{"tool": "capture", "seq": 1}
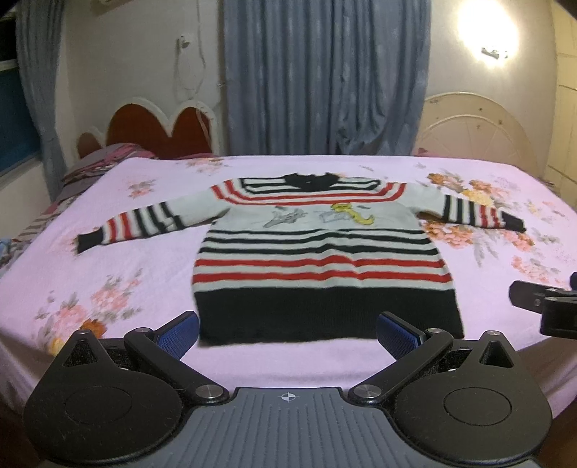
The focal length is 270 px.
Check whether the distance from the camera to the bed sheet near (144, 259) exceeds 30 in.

No.

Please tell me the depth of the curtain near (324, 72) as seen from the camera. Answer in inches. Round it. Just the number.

61

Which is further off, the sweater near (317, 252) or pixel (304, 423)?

sweater near (317, 252)

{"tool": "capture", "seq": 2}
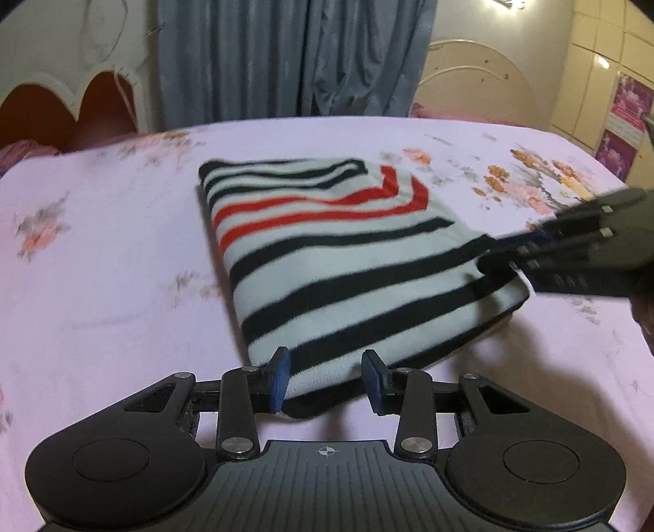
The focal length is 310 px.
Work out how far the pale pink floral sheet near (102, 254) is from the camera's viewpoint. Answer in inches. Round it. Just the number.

9

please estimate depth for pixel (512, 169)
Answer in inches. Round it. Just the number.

20

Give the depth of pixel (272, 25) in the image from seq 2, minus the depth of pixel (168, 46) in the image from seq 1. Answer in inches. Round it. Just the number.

-14

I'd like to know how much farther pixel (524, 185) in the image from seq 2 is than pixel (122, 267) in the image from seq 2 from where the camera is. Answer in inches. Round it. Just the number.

9

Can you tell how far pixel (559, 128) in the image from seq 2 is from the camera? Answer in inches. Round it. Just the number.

83

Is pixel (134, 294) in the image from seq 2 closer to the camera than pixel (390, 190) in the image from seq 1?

Yes.

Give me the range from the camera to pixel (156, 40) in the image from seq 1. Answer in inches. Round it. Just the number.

54

